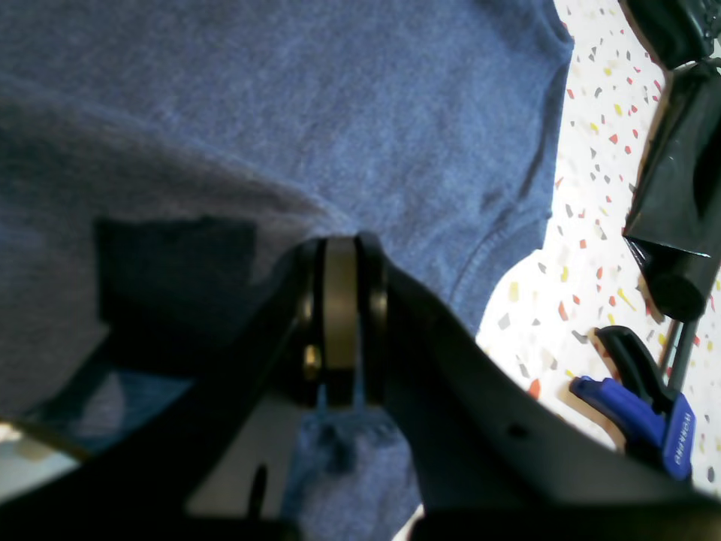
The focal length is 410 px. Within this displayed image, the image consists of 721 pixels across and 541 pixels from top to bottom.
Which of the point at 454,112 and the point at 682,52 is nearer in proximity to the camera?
the point at 454,112

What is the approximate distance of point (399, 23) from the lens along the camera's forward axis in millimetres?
237

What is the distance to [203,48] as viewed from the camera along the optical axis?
6.64 inches

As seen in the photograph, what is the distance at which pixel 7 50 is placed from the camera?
0.433 feet

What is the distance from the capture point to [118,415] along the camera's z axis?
12.4 centimetres

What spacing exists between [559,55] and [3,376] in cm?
36.9

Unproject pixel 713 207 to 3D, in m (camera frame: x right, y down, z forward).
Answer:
(0.296, -0.053, 0.350)

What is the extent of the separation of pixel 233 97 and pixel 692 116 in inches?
16.17

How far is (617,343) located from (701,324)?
163 millimetres

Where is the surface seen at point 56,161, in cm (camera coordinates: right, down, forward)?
(-9.6, -3.5, 12.7)

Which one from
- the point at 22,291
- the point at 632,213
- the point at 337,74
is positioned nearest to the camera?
the point at 22,291

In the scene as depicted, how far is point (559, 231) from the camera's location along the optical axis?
0.298 meters

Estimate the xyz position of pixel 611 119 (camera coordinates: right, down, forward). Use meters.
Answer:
(0.217, -0.131, 0.361)

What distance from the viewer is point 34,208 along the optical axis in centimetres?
12.4

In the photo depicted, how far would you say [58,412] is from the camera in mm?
122

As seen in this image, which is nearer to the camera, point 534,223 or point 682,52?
point 534,223

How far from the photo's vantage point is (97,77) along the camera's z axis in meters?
0.146

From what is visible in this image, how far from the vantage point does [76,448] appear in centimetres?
12.3

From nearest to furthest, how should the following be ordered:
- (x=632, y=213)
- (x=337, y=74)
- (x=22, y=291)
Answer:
1. (x=22, y=291)
2. (x=337, y=74)
3. (x=632, y=213)

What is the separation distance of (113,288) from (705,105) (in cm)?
50.2

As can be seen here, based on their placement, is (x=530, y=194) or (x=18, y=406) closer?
(x=18, y=406)

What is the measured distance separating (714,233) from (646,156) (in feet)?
0.282

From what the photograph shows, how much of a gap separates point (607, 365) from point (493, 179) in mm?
166
